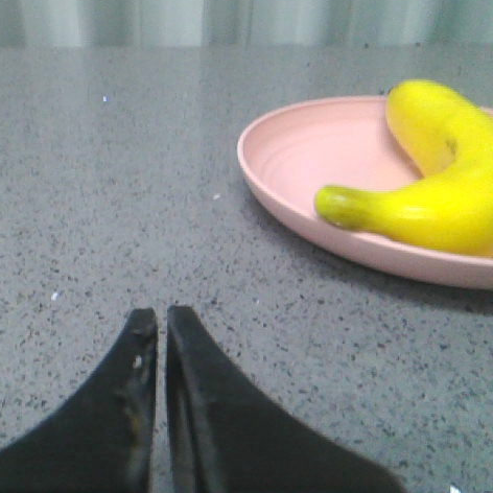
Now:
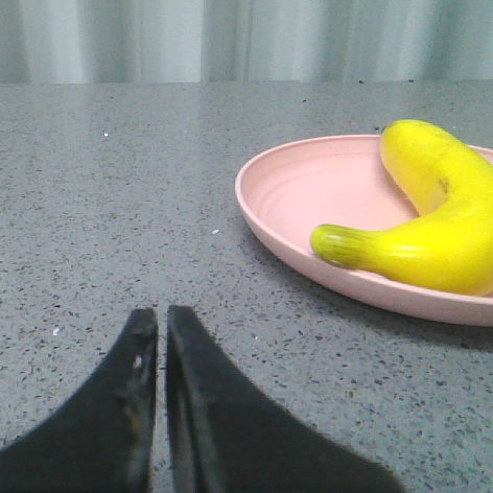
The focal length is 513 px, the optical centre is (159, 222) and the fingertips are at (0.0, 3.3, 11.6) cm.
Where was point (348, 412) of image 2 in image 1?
[350, 375]
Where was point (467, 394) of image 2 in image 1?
[471, 357]
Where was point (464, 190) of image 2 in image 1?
[472, 151]
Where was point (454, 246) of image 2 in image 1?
[461, 207]
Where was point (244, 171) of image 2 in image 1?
[246, 135]
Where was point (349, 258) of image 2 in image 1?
[353, 220]
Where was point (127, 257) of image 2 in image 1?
[127, 222]
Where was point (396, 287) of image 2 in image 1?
[400, 250]
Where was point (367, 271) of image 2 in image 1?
[371, 233]
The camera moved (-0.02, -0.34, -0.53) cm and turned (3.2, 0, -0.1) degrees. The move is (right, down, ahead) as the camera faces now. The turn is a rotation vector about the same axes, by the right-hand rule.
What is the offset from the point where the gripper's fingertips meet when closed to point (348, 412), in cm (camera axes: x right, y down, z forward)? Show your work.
In image 1: (350, 375)
Lens distortion: small
Without the rotation = (350, 375) rotated by (-3.2, 0, 0.1) degrees = (353, 407)
Disparity in x = 353 − 348 = 5 px, too small to triangulate
Depth ≈ 18.4 cm
Right of the camera = (x − centre x) × depth ÷ focal length = (348 − 159) × 18.4 ÷ 513 = 6.8 cm
Down from the camera = (y − centre y) × depth ÷ focal length = (412 − 222) × 18.4 ÷ 513 = 6.8 cm
From the fingertips = (right, down, depth) − fingertips = (6.8, 6.8, 18.4) − (0.0, 3.3, 11.6) = (6.8, 3.5, 6.8) cm
Is that point where the fingertips would close? no
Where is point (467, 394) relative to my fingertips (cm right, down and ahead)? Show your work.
In image 1: (471, 357)
Lens distortion: small
Without the rotation = (471, 357) rotated by (-3.2, 0, 0.1) degrees = (476, 389)
Disparity in x = 476 − 467 = 9 px, too small to triangulate
Depth ≈ 19.2 cm
Right of the camera ≈ 11.4 cm
Down from the camera ≈ 6.3 cm
From the fingertips = (right, down, depth) − fingertips = (11.4, 6.3, 19.2) − (0.0, 3.3, 11.6) = (11.4, 3.0, 7.6) cm
Is that point where the fingertips would close? no
